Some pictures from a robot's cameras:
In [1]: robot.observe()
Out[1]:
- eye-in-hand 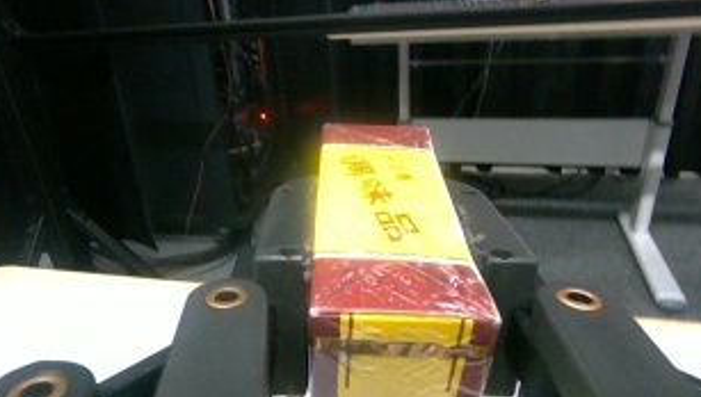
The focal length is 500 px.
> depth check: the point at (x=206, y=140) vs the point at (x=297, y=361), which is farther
The point at (x=206, y=140).
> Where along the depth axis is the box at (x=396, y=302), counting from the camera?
About 6.9cm.
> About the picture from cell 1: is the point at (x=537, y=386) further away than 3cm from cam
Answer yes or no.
Yes.
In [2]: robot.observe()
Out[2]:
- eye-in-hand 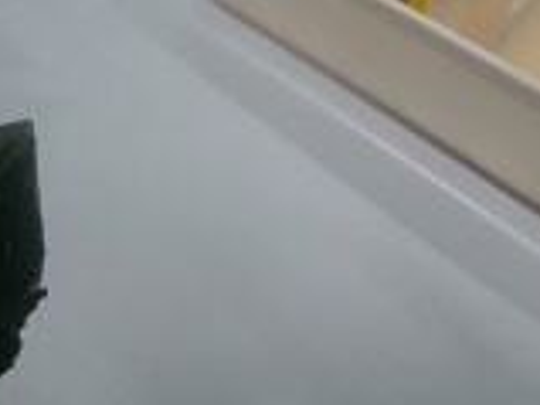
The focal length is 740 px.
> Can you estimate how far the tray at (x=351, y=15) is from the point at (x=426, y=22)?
About 2.8cm.
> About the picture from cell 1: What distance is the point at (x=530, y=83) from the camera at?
About 176.0cm.
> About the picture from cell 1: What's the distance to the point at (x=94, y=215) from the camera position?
About 148.3cm.
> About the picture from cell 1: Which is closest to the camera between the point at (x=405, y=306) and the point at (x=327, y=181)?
The point at (x=405, y=306).
